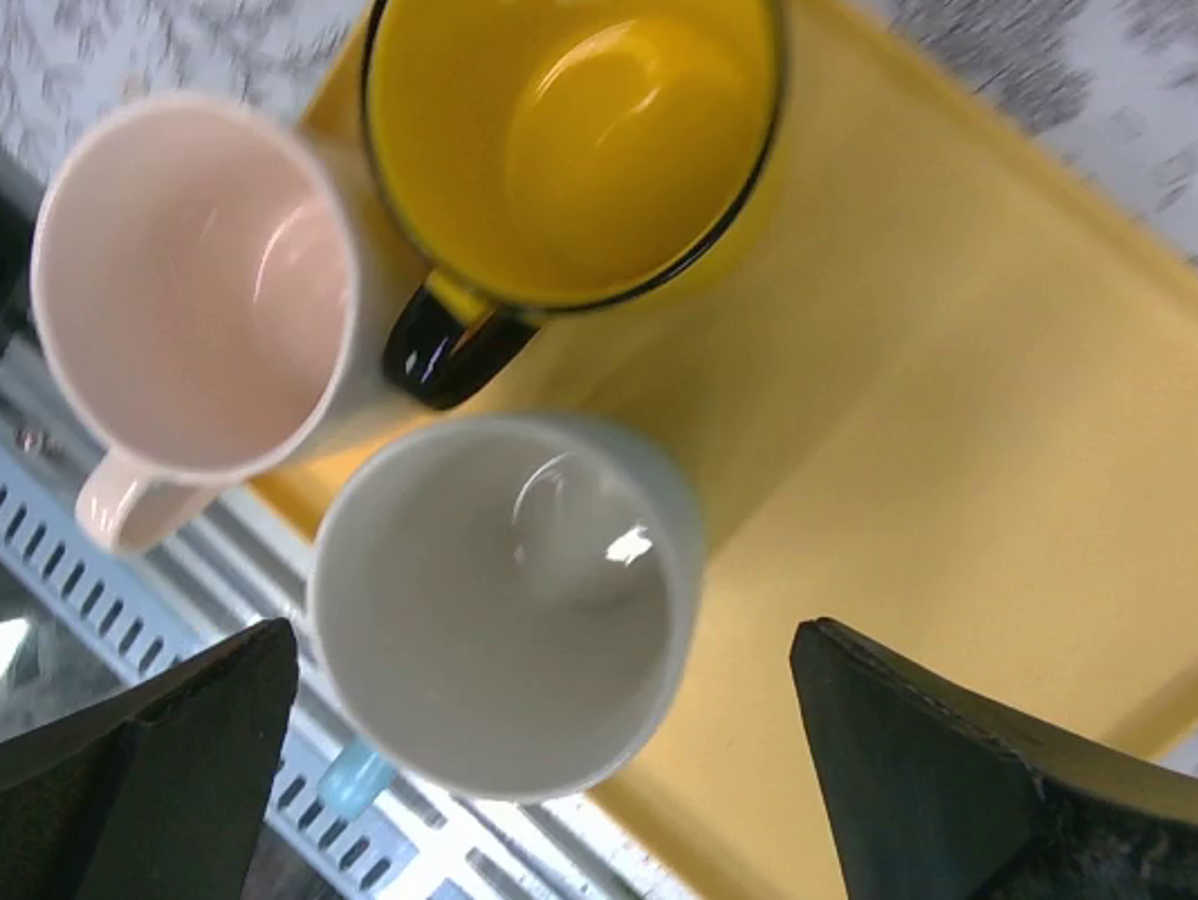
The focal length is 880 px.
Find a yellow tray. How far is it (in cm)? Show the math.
Location: (956, 418)
Edges: (631, 831), (1116, 213)
Size in pixels = sqrt((1116 - 631)^2 + (831 - 213)^2) = 786 px
Actual size ≈ 22.4 cm
Depth = focal length * actual size / size in pixels = 880 * 22.4 / 786 = 25.1 cm
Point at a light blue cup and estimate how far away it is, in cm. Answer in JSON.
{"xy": [512, 557], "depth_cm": 27.0}
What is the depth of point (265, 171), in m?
0.226
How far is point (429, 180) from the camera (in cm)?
20.8
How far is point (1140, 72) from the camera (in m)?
0.219
